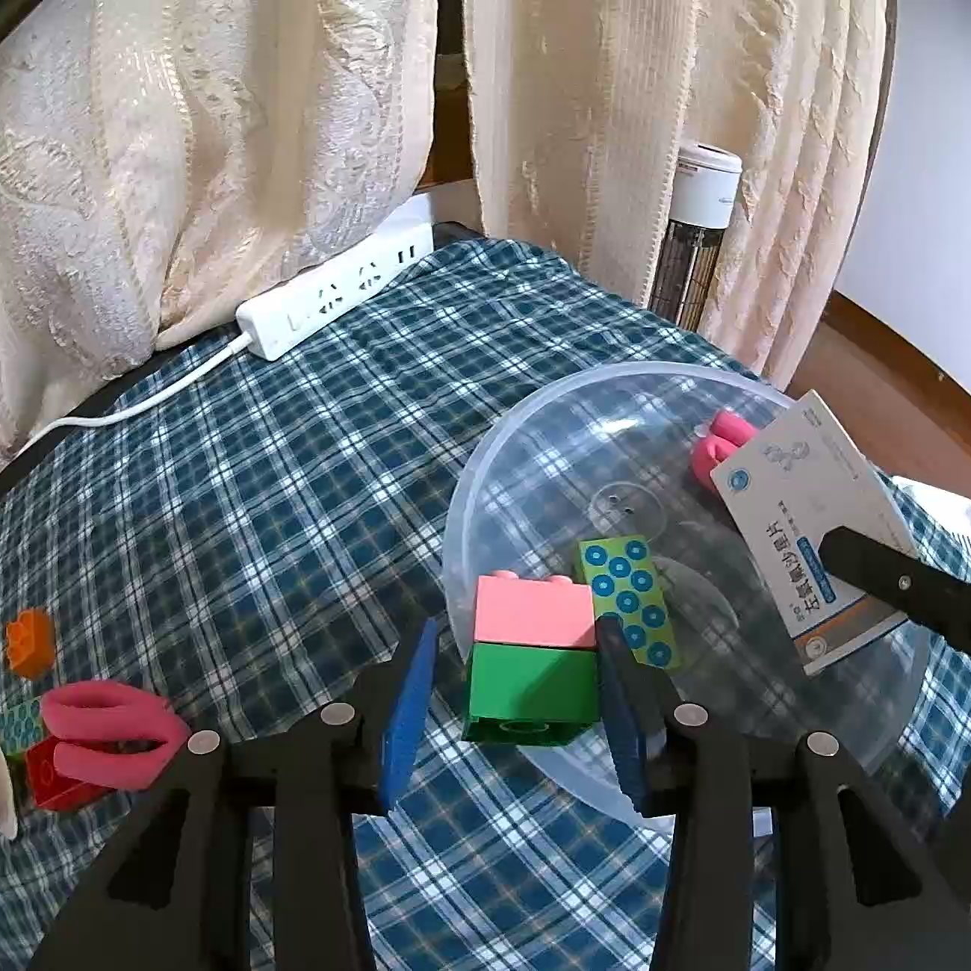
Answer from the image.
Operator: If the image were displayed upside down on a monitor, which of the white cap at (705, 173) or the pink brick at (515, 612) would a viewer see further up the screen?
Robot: the pink brick
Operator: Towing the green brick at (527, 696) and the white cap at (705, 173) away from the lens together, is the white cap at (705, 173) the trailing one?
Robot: no
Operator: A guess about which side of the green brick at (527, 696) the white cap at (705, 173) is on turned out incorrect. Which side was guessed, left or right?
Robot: left
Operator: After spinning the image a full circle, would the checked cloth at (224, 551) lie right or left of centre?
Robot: left
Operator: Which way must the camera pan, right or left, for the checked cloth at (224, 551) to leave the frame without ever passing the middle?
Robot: right
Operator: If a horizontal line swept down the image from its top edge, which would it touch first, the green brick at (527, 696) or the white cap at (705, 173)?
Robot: the white cap
